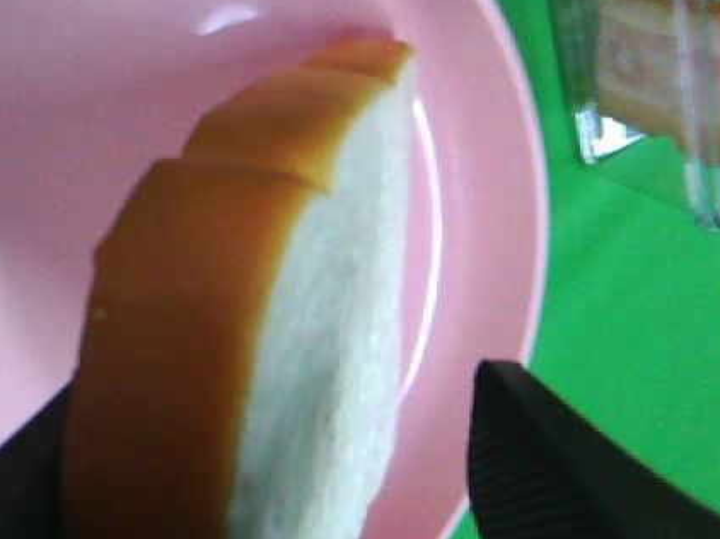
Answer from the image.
- Is it more than 8.5 in from the camera to the surface at <17, 91>? Return JSON.
- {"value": false}
- Is the surface at <241, 471> more in the foreground than the surface at <609, 401>? Return JSON.
- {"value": true}
- Say the depth of the surface at <459, 23>. (Unit: inches) Roughly is fine. Return JSON.
- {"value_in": 7}
- From where this photo was taken, how far away is the surface at <666, 185> in inches? Roughly is fine. Return JSON.
- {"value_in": 9}
